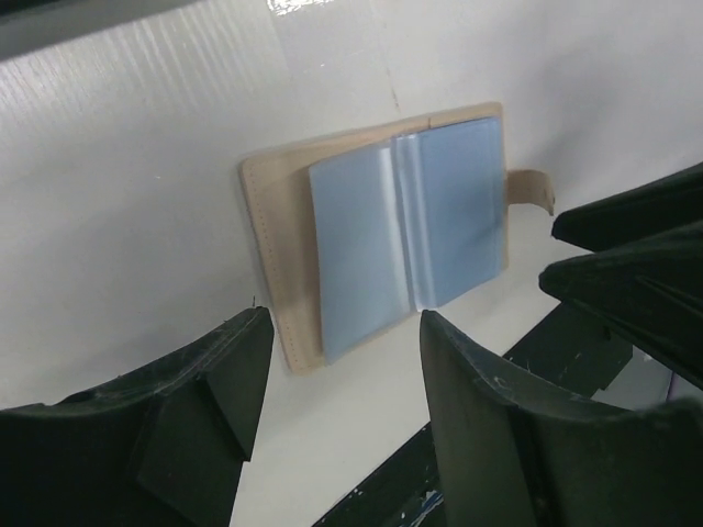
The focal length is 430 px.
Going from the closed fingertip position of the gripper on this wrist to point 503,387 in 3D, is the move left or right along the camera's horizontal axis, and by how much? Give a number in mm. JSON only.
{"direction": "right", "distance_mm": 32}

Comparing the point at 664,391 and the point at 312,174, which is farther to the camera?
the point at 664,391

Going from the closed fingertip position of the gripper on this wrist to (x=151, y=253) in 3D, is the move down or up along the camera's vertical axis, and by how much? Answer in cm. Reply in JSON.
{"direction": "up", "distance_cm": 2.2}

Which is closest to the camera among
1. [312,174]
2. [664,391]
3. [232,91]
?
[232,91]

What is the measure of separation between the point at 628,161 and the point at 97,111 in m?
0.368

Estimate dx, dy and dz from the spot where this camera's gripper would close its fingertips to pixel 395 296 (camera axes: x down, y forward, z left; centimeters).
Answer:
(-0.1, 7.7, -2.5)

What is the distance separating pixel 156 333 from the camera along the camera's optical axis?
0.547 feet

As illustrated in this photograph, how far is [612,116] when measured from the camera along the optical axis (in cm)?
31.4

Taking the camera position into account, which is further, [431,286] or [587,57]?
[587,57]

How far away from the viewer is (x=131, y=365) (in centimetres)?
16.4

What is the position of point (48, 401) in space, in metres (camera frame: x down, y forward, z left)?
(0.047, 0.151, 0.109)

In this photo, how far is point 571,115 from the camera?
28.6 cm

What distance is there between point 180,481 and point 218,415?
0.019 m

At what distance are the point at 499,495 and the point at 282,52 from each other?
0.550 feet

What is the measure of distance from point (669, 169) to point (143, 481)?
47.0 centimetres

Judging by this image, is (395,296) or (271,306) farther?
(395,296)

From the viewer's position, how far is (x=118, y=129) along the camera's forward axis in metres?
0.144

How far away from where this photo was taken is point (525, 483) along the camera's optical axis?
57 mm

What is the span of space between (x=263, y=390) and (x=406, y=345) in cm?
12.5

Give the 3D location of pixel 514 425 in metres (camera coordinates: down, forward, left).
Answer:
(0.021, 0.057, -0.021)

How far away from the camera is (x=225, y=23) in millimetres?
156

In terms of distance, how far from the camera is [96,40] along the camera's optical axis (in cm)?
13.6

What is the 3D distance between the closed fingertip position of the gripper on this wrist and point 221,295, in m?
0.059

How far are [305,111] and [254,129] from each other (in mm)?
24

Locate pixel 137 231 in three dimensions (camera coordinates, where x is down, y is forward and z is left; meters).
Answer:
(-0.013, 0.155, 0.079)

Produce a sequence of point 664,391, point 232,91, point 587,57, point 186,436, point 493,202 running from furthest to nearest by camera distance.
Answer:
point 664,391, point 587,57, point 493,202, point 232,91, point 186,436

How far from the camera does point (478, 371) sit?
8.8cm
